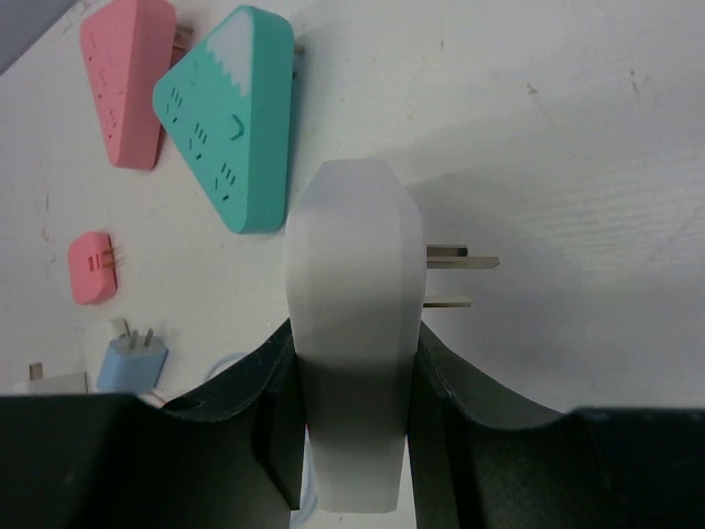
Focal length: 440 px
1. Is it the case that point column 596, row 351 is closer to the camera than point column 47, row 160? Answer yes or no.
Yes.
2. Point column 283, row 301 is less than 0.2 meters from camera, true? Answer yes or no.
No.
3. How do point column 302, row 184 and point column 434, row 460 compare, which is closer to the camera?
Point column 434, row 460.
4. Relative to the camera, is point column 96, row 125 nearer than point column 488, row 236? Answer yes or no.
No.
